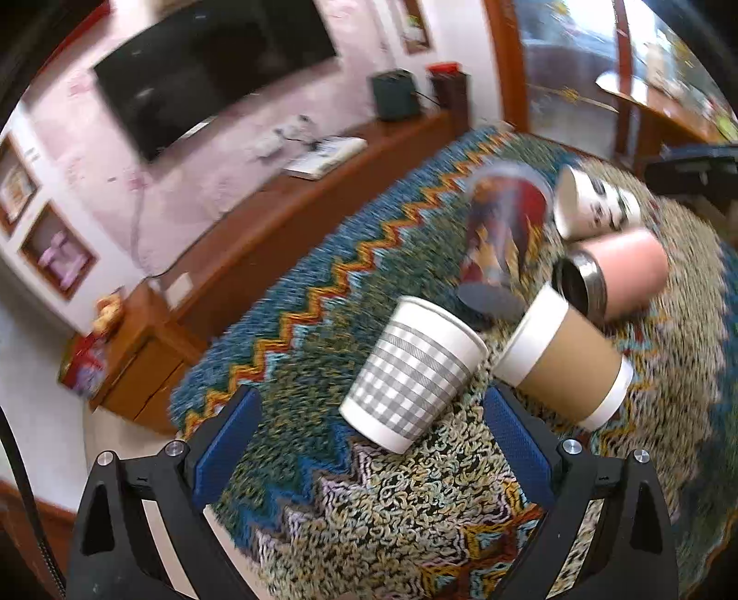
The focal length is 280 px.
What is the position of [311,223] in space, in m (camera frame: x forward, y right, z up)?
(1.121, -0.244, 0.351)

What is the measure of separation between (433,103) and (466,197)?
1.55m

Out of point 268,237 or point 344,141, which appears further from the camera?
point 344,141

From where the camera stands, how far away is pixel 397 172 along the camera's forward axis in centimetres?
128.6

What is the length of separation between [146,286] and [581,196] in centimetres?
130.8

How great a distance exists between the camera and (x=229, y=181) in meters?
1.14

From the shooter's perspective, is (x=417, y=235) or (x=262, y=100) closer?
(x=417, y=235)

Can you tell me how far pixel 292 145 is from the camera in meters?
1.25

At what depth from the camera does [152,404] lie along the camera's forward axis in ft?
2.79

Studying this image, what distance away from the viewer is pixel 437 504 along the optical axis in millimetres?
157

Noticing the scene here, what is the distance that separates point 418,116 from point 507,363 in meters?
1.57

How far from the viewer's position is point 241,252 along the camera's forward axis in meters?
0.98

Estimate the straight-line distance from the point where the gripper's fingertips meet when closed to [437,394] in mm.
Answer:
52

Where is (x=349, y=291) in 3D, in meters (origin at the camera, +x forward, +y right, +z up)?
(0.286, -0.021, 0.017)

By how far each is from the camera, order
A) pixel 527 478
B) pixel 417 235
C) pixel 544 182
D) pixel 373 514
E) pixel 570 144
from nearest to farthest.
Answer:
pixel 527 478
pixel 373 514
pixel 544 182
pixel 417 235
pixel 570 144

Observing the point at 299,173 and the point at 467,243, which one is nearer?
the point at 467,243

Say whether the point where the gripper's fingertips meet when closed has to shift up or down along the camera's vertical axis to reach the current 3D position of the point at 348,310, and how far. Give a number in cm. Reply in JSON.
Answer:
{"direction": "up", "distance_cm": 3.2}

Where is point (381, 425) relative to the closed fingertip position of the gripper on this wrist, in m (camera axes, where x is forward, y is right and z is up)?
(0.025, 0.007, -0.034)

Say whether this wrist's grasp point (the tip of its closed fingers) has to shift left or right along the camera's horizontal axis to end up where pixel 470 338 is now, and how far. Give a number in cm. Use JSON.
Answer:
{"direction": "right", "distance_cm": 6.1}

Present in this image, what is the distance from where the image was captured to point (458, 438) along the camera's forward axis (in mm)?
180

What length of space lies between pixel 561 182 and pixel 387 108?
138.1 cm

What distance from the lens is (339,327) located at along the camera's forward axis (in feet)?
0.86

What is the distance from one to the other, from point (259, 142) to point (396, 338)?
4.497 feet

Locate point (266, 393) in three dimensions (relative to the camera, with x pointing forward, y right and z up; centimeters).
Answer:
(24.5, -9.7, -7.9)

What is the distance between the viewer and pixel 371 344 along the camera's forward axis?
24.3 centimetres

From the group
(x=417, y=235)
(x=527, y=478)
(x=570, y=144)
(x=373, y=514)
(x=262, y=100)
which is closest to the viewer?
(x=527, y=478)
